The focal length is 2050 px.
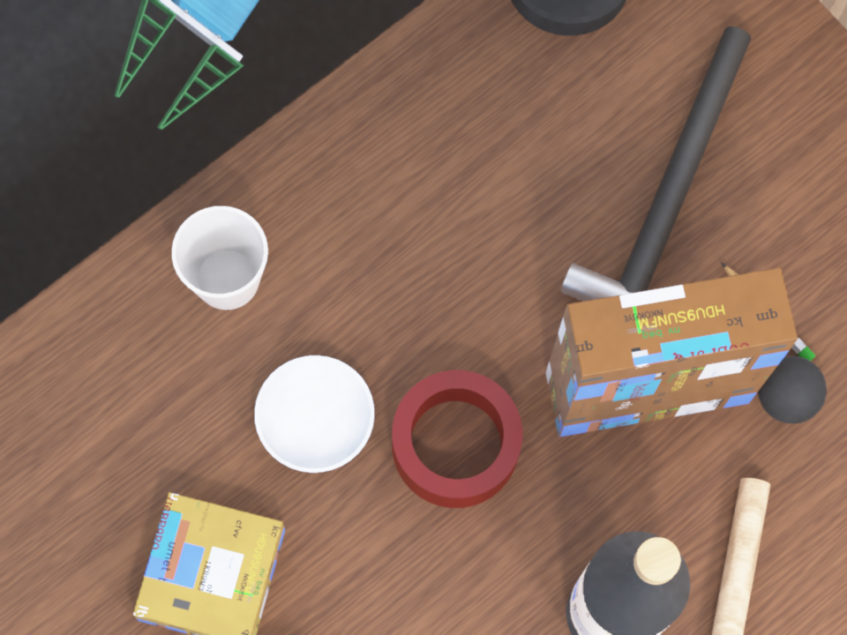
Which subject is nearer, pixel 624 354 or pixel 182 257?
pixel 624 354

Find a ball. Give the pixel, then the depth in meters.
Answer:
[793,391], 1.678 meters

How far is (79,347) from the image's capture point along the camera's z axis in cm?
173.5

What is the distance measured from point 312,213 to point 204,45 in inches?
13.94

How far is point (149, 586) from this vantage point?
1.64 m

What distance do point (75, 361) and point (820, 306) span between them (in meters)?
0.64

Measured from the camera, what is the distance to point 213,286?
174.7 centimetres

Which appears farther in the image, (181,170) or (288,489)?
(181,170)

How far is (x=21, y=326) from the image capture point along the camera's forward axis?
5.705 ft

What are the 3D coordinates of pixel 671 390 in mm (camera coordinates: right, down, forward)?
(196, 58, 1619)

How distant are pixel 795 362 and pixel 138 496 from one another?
55.6cm

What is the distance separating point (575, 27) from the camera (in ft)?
5.89

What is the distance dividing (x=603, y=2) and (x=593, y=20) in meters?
0.02

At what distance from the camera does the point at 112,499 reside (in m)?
1.70

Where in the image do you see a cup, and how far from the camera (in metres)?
[221,256], 1.754 metres

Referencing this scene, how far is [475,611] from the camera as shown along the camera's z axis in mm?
1682

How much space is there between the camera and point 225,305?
5.636 feet

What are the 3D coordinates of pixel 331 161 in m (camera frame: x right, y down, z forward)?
(-0.080, -0.136, 1.782)
